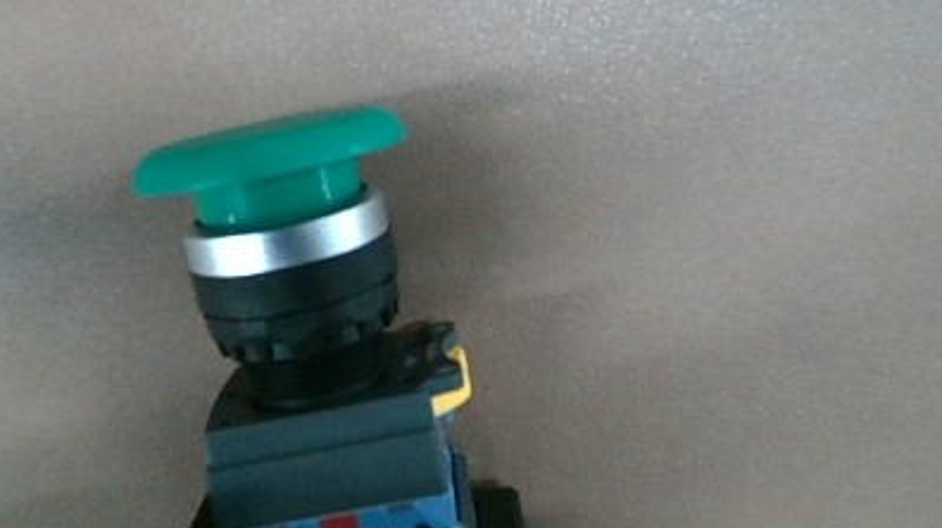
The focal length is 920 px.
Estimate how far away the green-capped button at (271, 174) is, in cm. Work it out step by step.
True size ≈ 1.4 cm
Edge pixels: (261, 124), (282, 224)
Size in pixels = √((282 − 261)² + (224 − 124)²) = 102 px
Depth = focal length × true size ÷ size in pixels = 920 × 1.4 ÷ 102 = 12.6 cm
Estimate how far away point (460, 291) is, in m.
0.154
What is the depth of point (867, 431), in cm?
15.6
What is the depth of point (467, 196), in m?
0.152
